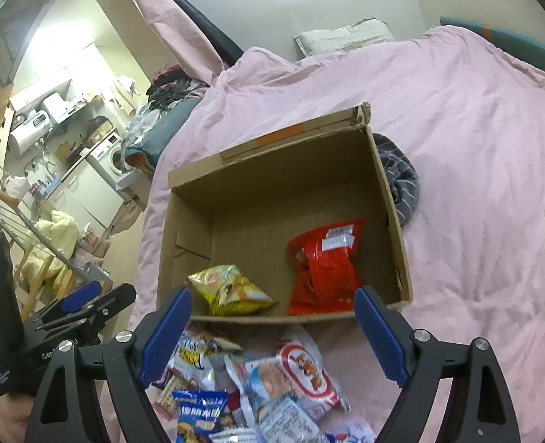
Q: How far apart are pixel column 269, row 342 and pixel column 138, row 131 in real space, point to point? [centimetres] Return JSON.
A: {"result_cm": 93.6}
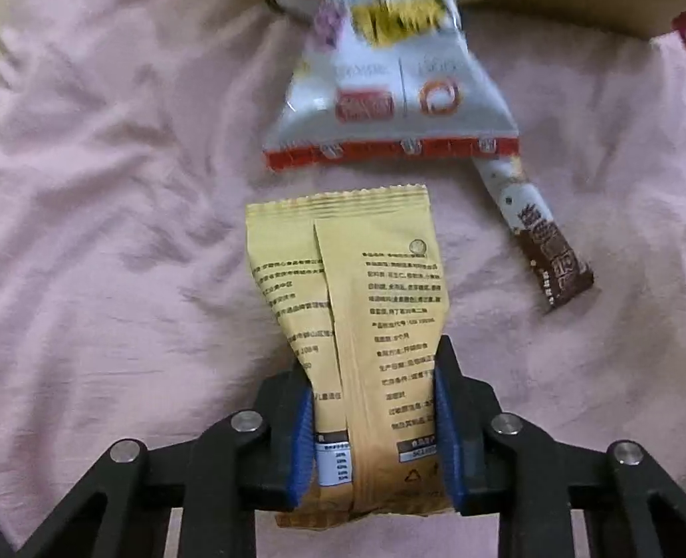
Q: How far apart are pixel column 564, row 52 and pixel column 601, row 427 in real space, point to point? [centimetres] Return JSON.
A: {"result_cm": 20.5}
